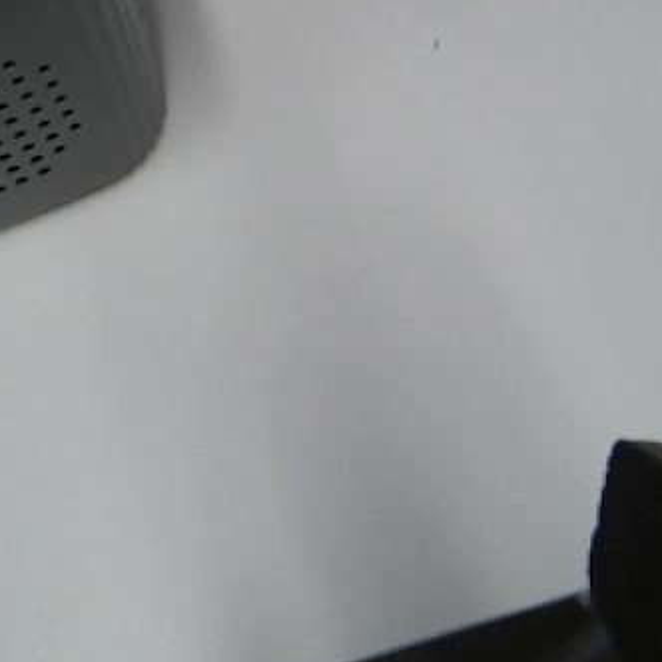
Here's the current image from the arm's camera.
- How far to the left or right of where the gripper is pointing is the grey perforated basket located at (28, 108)? Measure in millimetres. A rough figure will do. Answer in a sentence.
- With respect to the gripper tips, the lateral displacement of the grey perforated basket is 63 mm to the left.
- how much further forward from fingertips to the grey perforated basket
Measure in millimetres. A rough figure will do. Answer in a sentence.
- The remaining forward travel before the fingers are even with the grey perforated basket is 272 mm.
